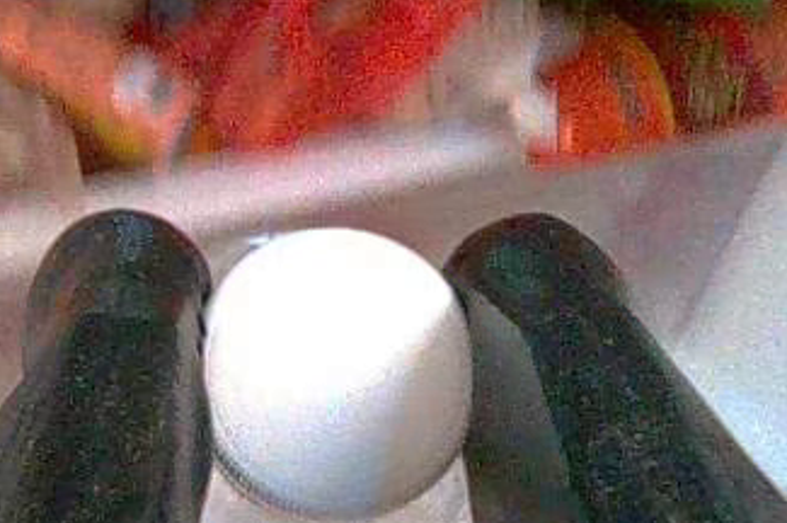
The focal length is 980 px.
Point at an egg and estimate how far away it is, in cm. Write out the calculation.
Pixel: (337, 340)
Endpoints: (336, 228), (336, 516)
Size in pixels = 516 - 228 = 288 px
Physical size ≈ 2.6 cm
Depth = focal length × physical size / size in pixels = 980 × 2.6 / 288 = 8.8 cm
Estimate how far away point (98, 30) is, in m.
0.415
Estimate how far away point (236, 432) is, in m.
0.087
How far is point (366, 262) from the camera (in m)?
0.092
